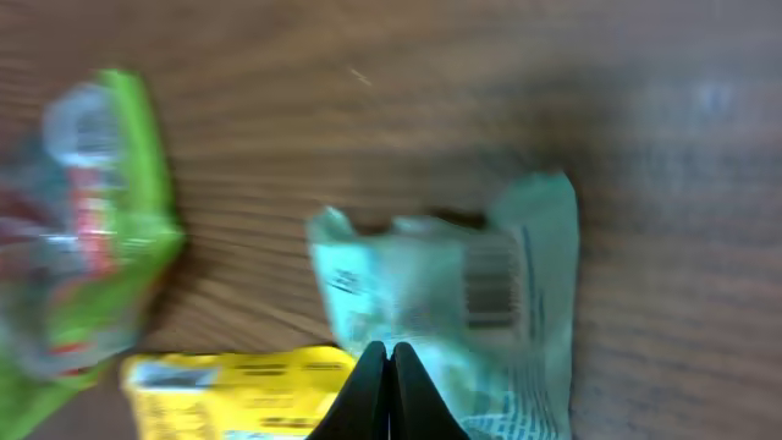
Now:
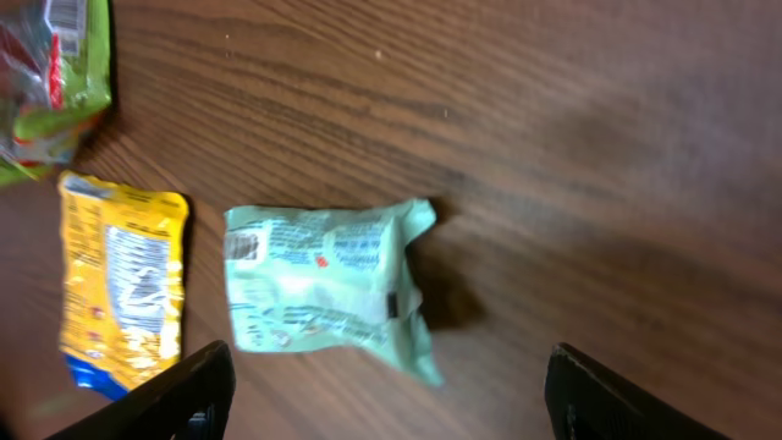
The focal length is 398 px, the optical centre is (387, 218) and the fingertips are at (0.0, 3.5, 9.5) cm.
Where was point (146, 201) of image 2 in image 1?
[279, 372]
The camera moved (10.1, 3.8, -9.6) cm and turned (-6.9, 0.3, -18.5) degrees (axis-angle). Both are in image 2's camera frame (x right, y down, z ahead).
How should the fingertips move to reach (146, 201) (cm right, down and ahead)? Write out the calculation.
Match in image 1: (279, 372)
Lens distortion: small
Without the rotation = (279, 372) rotated by (6.9, -0.3, 18.5) degrees = (246, 280)
Shift in x = 246 - 146 = 100 px
Pixels from centre = 246 - 387 = -141 px
Depth = (focal length × move right - pixels from centre × move ahead) / shift = (398 × 10.1 - (-141) × (-9.6)) / 100 = (4019.8 - 1353.6) / 100 = 2666.2 / 100 = 26.7 cm
Right of the camera ≈ -16.4 cm
Down from the camera ≈ -1.2 cm
From the fingertips = (right, down, depth) - fingertips = (-16.4, -1.2, 26.7) - (0.0, 3.5, 9.5) = (-16.4, -4.7, 17.2) cm
Between the fingers? no
